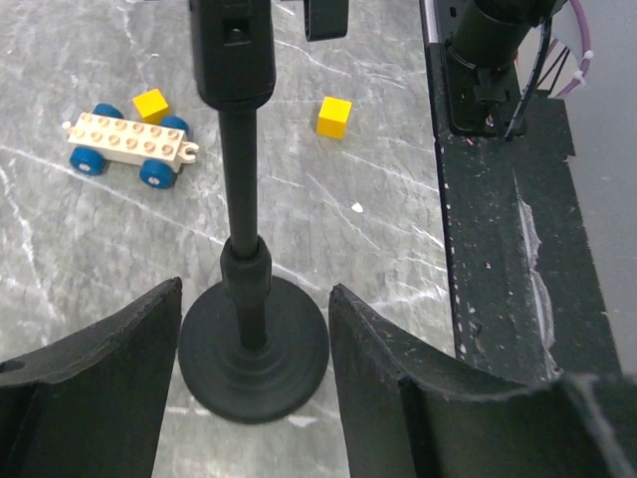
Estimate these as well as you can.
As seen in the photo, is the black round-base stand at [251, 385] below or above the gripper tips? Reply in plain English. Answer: The black round-base stand at [251, 385] appears below the gripper tips in the photo.
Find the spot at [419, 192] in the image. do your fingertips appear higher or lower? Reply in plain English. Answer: The fingertips are lower in the image.
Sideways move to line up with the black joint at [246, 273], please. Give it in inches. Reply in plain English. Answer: Maybe 0.2 inches left.
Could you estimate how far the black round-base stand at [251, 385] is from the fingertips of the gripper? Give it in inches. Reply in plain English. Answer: It measures 6.8 inches.
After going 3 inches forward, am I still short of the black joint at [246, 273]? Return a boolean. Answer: false
